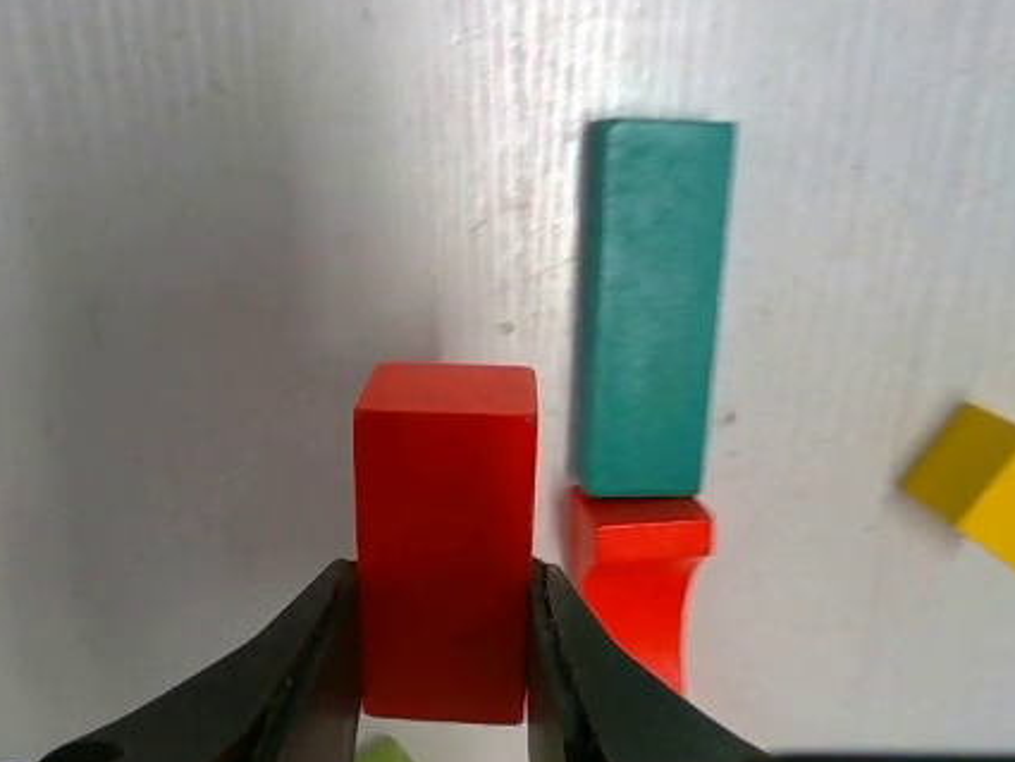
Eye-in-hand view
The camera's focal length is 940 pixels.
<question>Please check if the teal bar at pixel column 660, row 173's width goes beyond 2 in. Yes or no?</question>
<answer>no</answer>
